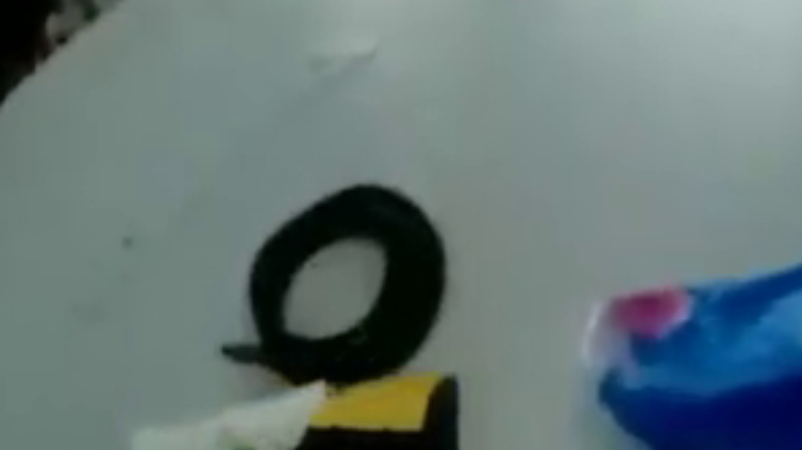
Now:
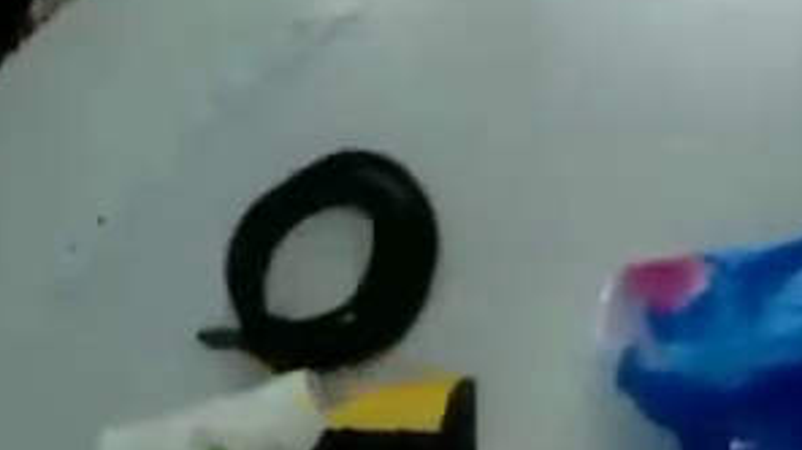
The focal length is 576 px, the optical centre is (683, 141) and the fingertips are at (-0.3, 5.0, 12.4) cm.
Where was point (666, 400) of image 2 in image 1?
[644, 414]
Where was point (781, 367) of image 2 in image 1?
[751, 386]
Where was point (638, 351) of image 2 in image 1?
[620, 371]
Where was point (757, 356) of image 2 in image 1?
[730, 376]
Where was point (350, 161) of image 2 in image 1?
[365, 196]
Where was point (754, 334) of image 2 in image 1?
[729, 358]
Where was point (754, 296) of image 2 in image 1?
[732, 326]
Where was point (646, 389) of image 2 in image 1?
[626, 404]
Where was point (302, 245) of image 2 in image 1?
[319, 271]
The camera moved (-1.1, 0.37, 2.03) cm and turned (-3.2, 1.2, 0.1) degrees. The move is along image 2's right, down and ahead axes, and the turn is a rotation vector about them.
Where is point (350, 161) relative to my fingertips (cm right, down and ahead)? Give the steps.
Same point in image 1: (365, 196)
Lens distortion: too large to triangulate
Estimated depth ≈ 24.1 cm
Right of the camera ≈ -15.8 cm
Down from the camera ≈ 1.0 cm
Offset = (right, down, depth) - fingertips = (-15.8, 1.0, 24.1) - (-0.3, 5.0, 12.4) = (-15.5, -4.0, 11.7) cm
If I closed now, would that point be between the fingertips? no
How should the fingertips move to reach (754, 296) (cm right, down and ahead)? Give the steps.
Same point in image 1: (732, 326)
Lens distortion: small
With the camera's turn undone = (732, 326) rotated by (3.2, -1.2, -0.1) degrees = (719, 291)
Parallax in x = 719 - 754 = -35 px
Pixels from centre = 719 - 683 = 36 px
Depth = (focal length · move right - pixels from centre · move ahead) / parallax = (576 · (-1.1) - 36 · 2.03) / (-35) = (-633.6 - 73.08) / (-35) = -706.68 / (-35) = 20.2 cm
Right of the camera ≈ 2.6 cm
Down from the camera ≈ 5.6 cm
Offset = (right, down, depth) - fingertips = (2.6, 5.6, 20.2) - (-0.3, 5.0, 12.4) = (2.9, 0.6, 7.8) cm
If I closed now, would that point be between the fingertips? no
